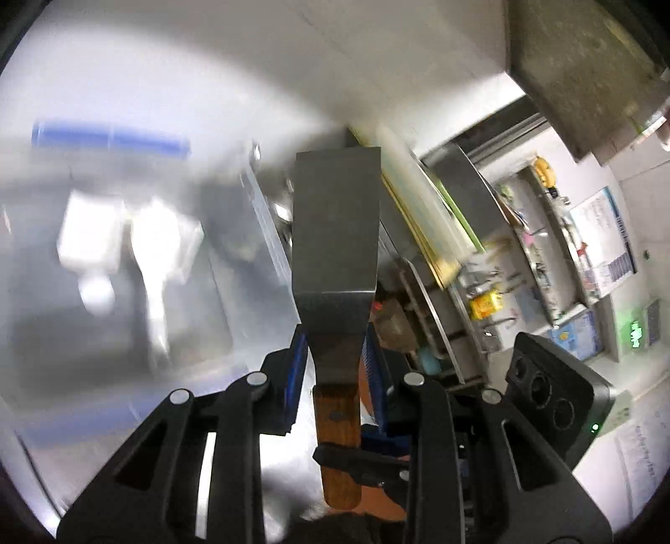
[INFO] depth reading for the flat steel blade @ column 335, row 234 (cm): 7.9
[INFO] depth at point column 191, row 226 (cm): 37.1
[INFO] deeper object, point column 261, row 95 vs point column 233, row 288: point column 233, row 288
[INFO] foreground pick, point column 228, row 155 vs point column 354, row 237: point column 354, row 237
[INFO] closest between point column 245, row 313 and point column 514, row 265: point column 245, row 313
